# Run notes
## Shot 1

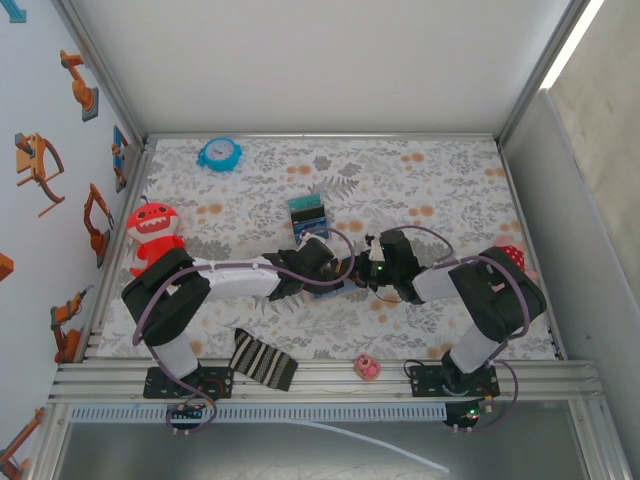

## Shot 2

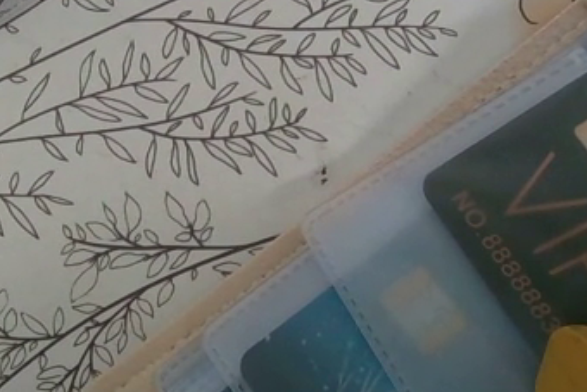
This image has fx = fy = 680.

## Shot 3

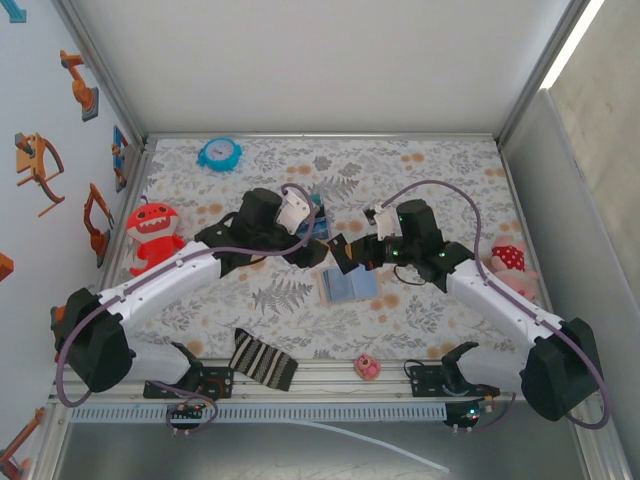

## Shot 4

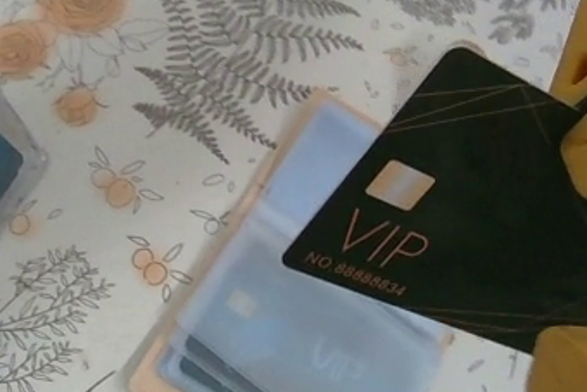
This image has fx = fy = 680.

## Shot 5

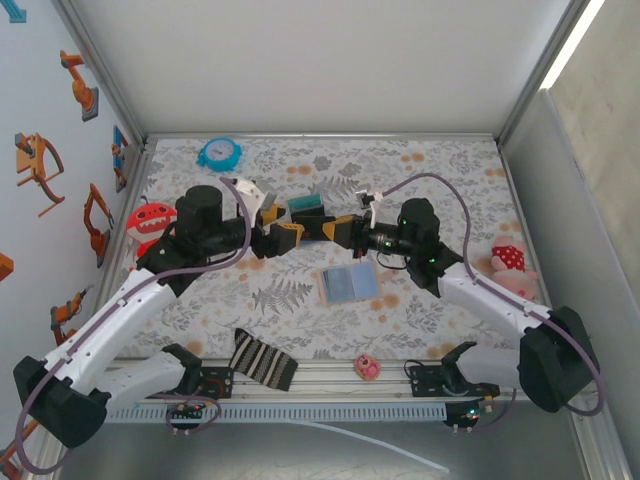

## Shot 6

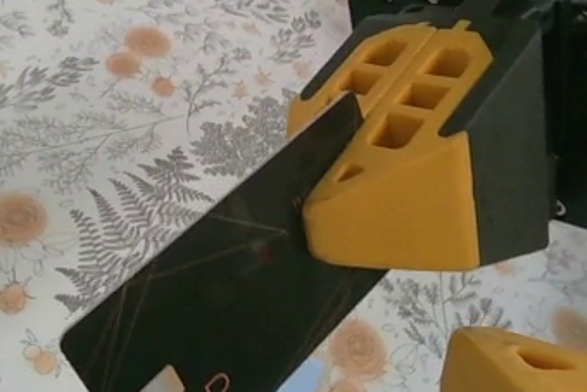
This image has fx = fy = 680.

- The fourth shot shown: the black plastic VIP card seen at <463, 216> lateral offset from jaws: 0.050 m right.
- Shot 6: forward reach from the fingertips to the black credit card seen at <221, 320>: 0.041 m.
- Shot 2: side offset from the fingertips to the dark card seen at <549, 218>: 0.047 m right.
